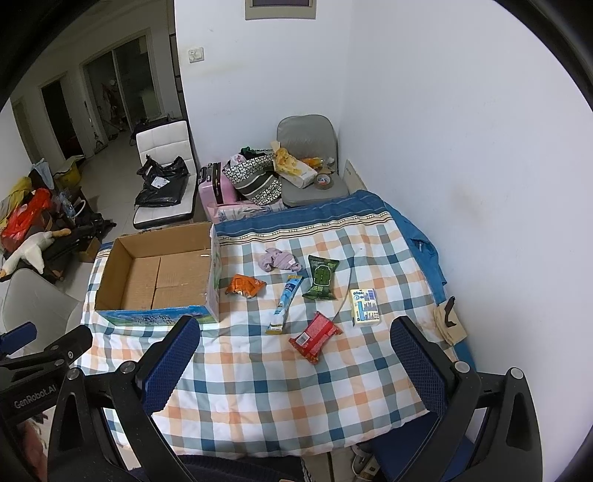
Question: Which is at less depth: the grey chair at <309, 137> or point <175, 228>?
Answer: Point <175, 228>.

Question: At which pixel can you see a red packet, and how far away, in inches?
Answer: <315, 336>, 19.3 in

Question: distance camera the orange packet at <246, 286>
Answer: 21.3 in.

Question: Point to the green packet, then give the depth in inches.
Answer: <322, 277>, 22.0 in

